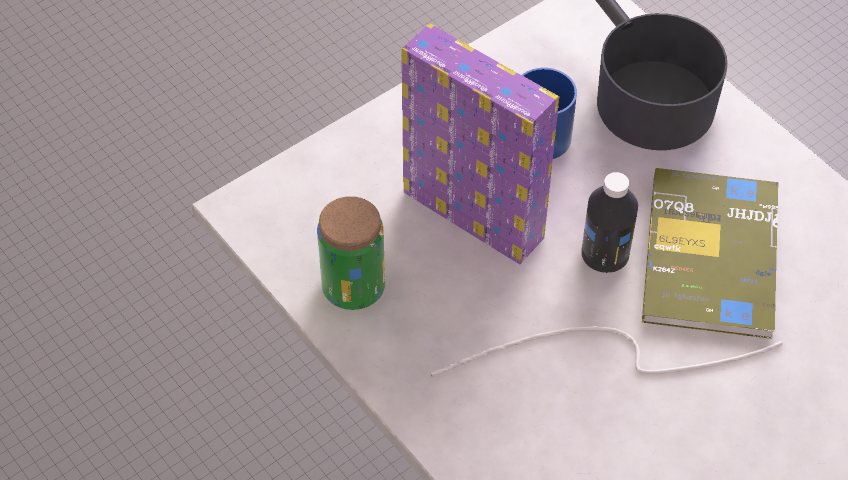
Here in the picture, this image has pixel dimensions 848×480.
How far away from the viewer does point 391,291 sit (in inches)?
80.10

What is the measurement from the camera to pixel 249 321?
9.297 feet

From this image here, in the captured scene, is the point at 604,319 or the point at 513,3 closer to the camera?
the point at 604,319

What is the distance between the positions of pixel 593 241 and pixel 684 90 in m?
0.342

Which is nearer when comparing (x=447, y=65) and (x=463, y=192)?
(x=447, y=65)

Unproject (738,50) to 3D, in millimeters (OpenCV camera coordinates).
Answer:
(638, -385, 3226)

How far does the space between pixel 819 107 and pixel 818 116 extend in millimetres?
24

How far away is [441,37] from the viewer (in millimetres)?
1914

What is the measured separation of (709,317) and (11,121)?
1.649 m

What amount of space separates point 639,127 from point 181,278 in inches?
42.01

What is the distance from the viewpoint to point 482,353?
77.69 inches

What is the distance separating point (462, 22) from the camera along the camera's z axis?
327.1 cm

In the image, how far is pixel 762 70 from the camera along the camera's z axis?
3.194 meters

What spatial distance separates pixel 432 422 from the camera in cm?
192.1

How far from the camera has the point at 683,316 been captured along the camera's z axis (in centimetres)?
199.1

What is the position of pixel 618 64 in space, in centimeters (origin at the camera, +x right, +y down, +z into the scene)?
(27.5, -24.8, 224.7)

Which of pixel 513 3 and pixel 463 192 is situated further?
pixel 513 3
